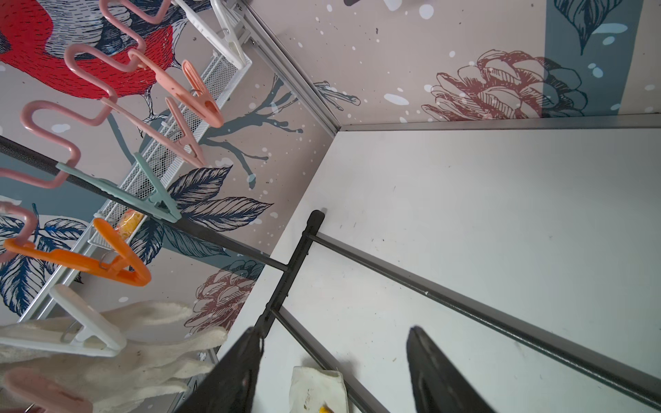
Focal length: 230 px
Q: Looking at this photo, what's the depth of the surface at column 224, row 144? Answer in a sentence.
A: In this image, the depth of the surface at column 224, row 144 is roughly 24 inches.
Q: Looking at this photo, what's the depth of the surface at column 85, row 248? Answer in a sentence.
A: In this image, the depth of the surface at column 85, row 248 is roughly 18 inches.
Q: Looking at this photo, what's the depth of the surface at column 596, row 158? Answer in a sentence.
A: In this image, the depth of the surface at column 596, row 158 is roughly 13 inches.
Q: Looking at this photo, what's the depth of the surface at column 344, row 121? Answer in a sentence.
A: In this image, the depth of the surface at column 344, row 121 is roughly 30 inches.
